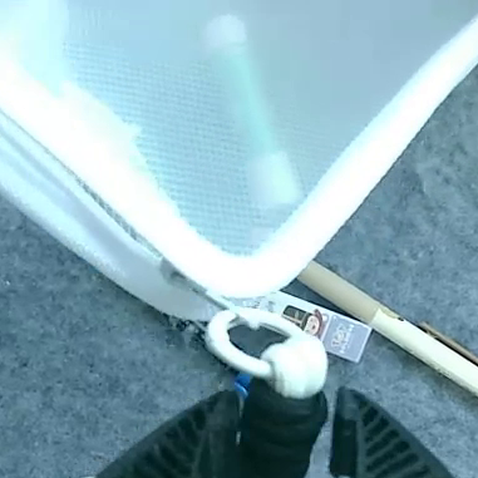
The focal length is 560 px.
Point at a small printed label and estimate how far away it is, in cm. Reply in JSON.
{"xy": [343, 335], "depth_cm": 23.0}
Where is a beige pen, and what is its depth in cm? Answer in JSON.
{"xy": [413, 339], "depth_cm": 23.5}
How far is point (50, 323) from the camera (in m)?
0.246
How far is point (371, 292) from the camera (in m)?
0.244
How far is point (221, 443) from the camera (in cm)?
11.4
